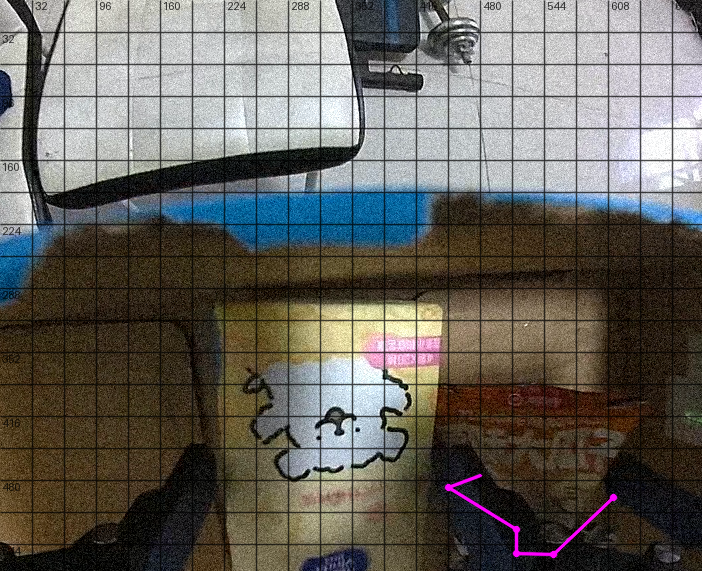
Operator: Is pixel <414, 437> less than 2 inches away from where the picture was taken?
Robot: no
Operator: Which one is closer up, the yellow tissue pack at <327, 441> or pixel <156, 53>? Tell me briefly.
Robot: The yellow tissue pack at <327, 441>, I think.
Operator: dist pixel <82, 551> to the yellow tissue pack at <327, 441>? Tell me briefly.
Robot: Best guess: 2.6 inches.
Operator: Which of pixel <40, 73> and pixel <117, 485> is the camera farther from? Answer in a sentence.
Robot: Pixel <40, 73> is further.
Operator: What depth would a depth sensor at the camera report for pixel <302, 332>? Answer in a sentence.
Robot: The camera is 3.9 inches from pixel <302, 332>.
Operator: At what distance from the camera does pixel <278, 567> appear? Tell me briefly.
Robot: Roughly 3.9 inches.
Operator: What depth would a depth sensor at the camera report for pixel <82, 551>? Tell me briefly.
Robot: Somewhere near 2.3 inches.
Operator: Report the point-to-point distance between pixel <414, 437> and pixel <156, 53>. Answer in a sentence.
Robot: The distance is about 21.1 inches.
